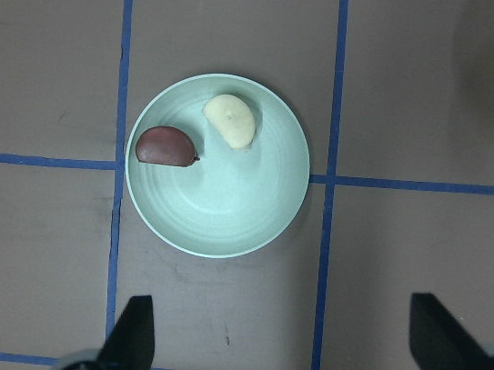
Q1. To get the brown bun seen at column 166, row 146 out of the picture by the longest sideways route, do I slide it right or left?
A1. right

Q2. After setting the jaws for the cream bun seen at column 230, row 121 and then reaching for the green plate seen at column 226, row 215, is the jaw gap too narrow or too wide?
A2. too narrow

